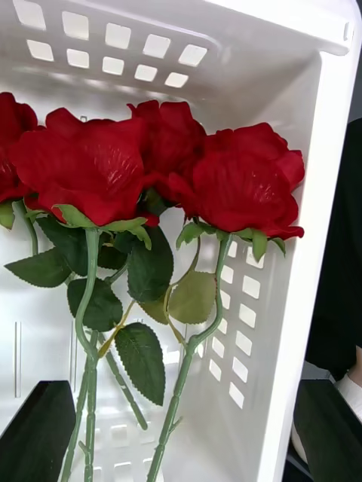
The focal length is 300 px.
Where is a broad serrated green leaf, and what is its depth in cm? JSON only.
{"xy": [50, 268], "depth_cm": 18.4}
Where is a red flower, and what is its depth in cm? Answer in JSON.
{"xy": [256, 176], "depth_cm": 15.9}
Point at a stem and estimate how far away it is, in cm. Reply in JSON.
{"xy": [34, 239], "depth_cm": 23.9}
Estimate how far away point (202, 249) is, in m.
0.292
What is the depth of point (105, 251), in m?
0.226
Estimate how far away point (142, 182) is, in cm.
16.3
